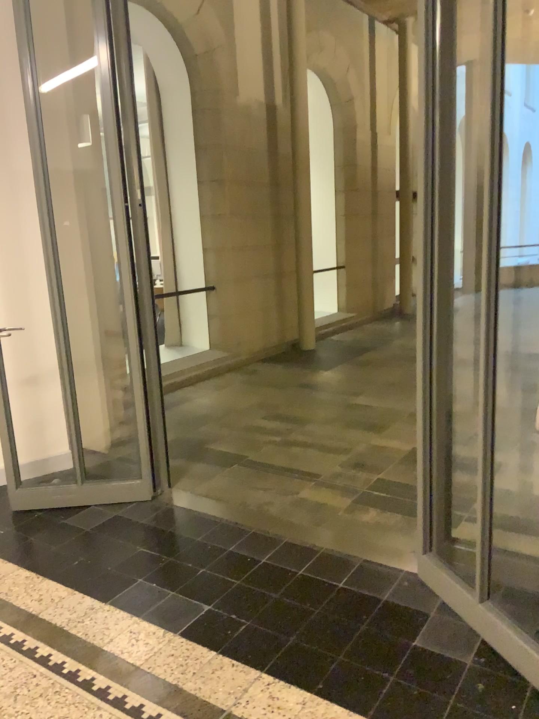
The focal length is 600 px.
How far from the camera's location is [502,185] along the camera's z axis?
1.91 meters

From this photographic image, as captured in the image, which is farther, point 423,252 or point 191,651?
point 423,252

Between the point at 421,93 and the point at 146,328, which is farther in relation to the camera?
the point at 146,328

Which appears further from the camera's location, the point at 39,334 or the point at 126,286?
the point at 39,334

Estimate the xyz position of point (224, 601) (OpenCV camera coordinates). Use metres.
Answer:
(-0.18, 1.04, 2.48)

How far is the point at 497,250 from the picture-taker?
6.31 feet

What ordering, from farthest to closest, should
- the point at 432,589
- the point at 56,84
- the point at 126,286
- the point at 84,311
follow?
1. the point at 84,311
2. the point at 56,84
3. the point at 126,286
4. the point at 432,589

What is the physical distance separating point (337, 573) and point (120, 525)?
1231 millimetres

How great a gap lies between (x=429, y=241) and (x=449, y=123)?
1.47ft

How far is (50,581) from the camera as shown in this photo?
2.69m

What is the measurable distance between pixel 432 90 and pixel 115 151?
5.43ft

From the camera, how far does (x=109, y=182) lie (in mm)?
3100

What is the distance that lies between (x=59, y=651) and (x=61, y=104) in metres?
3.17

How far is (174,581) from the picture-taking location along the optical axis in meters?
2.64

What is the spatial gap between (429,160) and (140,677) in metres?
2.16

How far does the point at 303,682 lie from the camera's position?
6.63 feet

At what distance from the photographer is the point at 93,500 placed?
3459 millimetres

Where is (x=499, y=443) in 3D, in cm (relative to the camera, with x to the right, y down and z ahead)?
(83, 33, 213)

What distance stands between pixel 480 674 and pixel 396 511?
1191 millimetres

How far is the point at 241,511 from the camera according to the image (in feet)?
10.8

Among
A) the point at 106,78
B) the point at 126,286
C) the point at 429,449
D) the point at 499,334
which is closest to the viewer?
the point at 499,334

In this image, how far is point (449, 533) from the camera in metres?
2.63

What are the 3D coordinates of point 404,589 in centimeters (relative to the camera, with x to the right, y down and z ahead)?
(56, 99, 247)
